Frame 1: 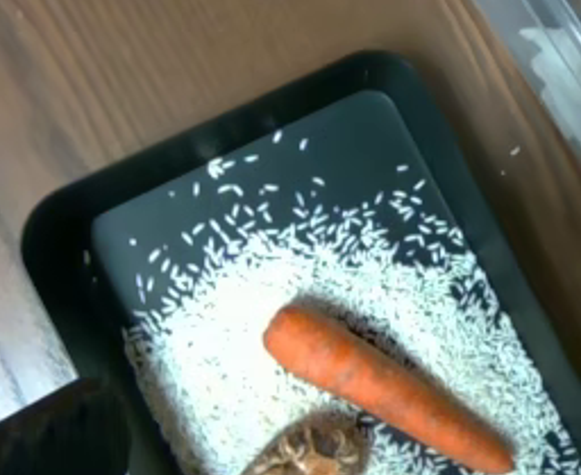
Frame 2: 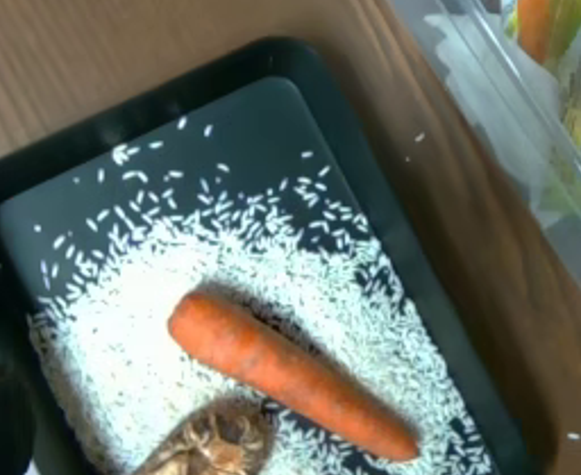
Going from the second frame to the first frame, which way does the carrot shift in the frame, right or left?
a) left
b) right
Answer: b
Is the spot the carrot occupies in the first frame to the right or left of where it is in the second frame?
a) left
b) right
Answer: b
